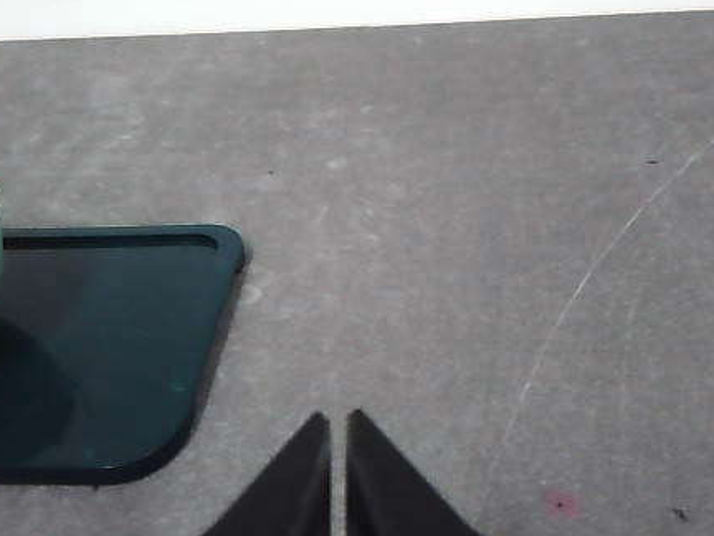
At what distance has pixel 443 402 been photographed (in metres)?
0.288

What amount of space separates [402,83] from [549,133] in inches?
5.20

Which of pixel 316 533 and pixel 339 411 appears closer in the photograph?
pixel 316 533

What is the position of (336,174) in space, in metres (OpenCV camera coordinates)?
(-0.012, -0.056, 0.446)

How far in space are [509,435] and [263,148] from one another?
0.899 ft

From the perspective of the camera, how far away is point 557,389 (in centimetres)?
29.2

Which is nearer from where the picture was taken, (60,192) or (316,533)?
(316,533)

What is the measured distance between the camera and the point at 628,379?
29.4 centimetres

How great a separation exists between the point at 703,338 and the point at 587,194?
0.122 m

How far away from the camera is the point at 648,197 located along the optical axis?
0.405 metres

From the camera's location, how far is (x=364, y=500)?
3.72 inches

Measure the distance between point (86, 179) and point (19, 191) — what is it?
40mm

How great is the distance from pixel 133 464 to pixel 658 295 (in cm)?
23.2

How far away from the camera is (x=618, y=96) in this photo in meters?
0.519

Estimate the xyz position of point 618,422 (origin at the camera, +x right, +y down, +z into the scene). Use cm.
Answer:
(9.5, 5.6, 27.7)

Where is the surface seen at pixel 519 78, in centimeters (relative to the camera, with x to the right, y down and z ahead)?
(12.0, -14.0, 55.5)

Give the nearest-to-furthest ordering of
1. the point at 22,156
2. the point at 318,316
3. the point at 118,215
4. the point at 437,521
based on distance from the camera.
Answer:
the point at 437,521 < the point at 318,316 < the point at 118,215 < the point at 22,156

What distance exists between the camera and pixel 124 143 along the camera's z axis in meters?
0.497

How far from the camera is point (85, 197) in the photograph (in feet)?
1.428

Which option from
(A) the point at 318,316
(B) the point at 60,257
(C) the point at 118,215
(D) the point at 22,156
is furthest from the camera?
(D) the point at 22,156

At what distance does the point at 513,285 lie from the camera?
34.7 cm

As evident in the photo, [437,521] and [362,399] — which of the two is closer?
[437,521]

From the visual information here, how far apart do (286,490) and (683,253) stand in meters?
0.315
